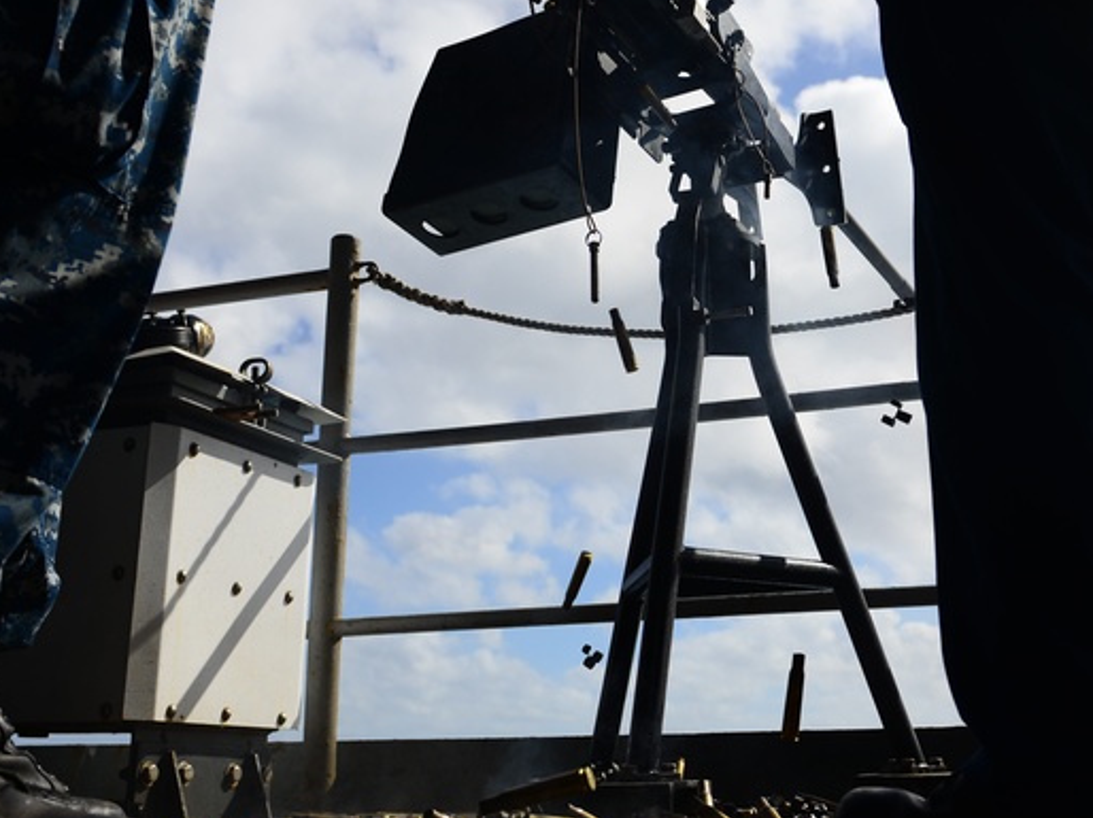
How far into the scene is the gun tripod, counting from the camera in metres? Tell me briefly.
=> Around 2.0 m.
